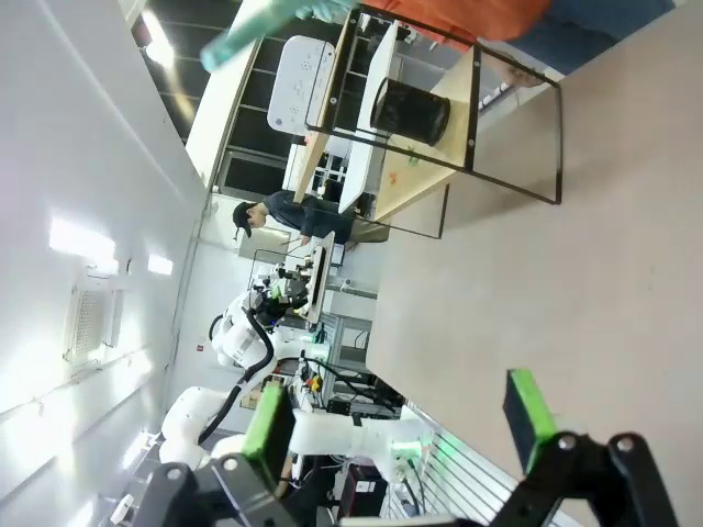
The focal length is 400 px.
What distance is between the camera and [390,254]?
1.243m

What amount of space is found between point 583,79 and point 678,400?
43.6 centimetres

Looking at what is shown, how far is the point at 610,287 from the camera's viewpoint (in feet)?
1.222

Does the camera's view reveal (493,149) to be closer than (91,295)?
Yes

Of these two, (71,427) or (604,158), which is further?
(71,427)

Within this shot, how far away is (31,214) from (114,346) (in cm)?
195.2

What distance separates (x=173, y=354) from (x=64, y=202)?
3.838 meters

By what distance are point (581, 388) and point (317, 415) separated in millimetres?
709

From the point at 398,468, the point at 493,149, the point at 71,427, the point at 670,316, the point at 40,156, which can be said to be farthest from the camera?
the point at 71,427

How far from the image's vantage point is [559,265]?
0.467 m

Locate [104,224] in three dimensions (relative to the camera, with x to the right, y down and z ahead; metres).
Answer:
(-1.978, -0.415, 2.910)

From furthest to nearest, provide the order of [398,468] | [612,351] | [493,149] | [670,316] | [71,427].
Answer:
1. [71,427]
2. [398,468]
3. [493,149]
4. [612,351]
5. [670,316]

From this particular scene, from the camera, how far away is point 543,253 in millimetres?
506

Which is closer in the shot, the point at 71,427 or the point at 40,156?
the point at 40,156

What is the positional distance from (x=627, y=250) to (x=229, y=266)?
5800mm

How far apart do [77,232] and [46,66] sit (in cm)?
127.0

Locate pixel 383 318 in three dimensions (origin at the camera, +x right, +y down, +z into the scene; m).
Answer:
(0.120, 0.130, 1.163)

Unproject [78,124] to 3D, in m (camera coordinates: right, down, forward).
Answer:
(-1.753, -0.994, 2.116)

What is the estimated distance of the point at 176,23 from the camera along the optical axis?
189.72 inches

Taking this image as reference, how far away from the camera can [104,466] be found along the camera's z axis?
3.293 m

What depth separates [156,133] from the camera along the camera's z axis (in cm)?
357.4

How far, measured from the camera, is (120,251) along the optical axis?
3.325 meters

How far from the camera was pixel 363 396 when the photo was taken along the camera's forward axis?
8.559 ft
